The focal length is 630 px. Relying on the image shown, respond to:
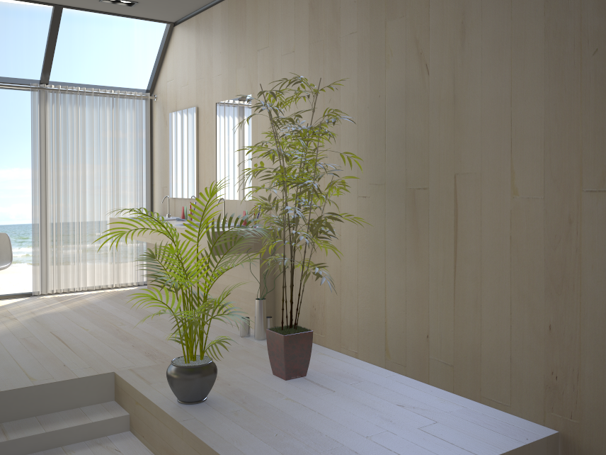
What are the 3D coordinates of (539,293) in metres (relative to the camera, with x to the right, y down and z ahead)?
(1.10, 0.30, 2.89)

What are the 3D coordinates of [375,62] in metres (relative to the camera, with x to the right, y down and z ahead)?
(0.44, -1.01, 3.77)

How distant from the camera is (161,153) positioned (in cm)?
671

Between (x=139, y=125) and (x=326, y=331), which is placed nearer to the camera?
(x=326, y=331)

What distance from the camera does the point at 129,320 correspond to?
5219mm

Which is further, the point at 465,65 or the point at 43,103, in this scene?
the point at 43,103

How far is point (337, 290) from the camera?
4.20 metres

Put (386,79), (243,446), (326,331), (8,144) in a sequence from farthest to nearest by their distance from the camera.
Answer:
1. (8,144)
2. (326,331)
3. (386,79)
4. (243,446)

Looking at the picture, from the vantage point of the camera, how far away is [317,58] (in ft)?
14.0

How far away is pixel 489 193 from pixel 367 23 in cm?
142

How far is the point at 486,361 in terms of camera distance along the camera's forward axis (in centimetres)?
317

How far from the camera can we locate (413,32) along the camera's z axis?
11.5 ft

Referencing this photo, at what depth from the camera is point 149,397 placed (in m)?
3.35

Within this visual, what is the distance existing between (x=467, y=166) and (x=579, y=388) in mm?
1169

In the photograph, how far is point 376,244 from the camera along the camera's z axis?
12.6 ft

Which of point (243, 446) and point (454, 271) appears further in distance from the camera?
point (454, 271)

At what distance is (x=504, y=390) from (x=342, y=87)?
210 cm

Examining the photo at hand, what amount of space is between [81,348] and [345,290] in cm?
185

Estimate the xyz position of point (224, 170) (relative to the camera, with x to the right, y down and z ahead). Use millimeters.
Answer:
(-687, -502, 5509)

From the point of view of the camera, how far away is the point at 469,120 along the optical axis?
318cm

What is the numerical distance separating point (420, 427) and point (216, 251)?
4.47 ft

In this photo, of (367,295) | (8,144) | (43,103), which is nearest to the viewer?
(367,295)

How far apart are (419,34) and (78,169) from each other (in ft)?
13.7
